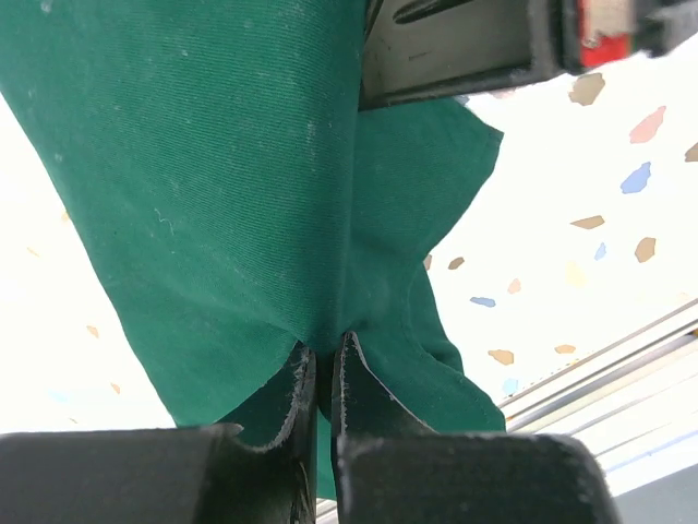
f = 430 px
the spot at pixel (532, 302) depth (from camera) ... 10 in.
the spot at pixel (207, 379) distance from viewpoint ... 7 in.
the spot at pixel (238, 397) vs the spot at pixel (563, 126) closest ... The spot at pixel (238, 397).
farthest of the spot at pixel (124, 180) and the spot at pixel (471, 55) ... The spot at pixel (124, 180).
estimated depth of the spot at pixel (184, 58) ... 4 in.
